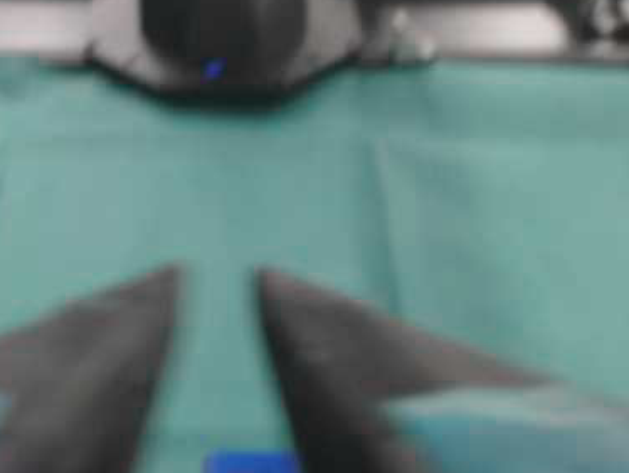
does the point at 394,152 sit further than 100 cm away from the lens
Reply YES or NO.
NO.
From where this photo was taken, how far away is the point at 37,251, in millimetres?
Its depth is about 599 mm.
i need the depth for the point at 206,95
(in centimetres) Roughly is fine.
73 cm or so.
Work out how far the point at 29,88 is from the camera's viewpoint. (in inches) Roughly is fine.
It's 29 in away.
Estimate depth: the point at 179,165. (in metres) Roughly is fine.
That's 0.68 m.
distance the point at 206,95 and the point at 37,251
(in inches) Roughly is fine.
Estimated: 7 in.
